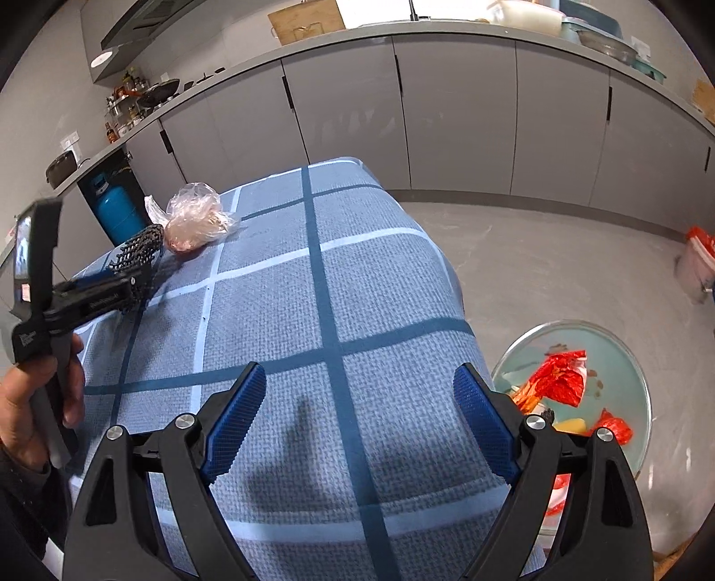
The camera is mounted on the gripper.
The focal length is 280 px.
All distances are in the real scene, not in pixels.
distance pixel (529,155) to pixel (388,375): 1104 mm
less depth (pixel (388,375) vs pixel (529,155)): pixel (388,375)
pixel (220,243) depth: 282 mm
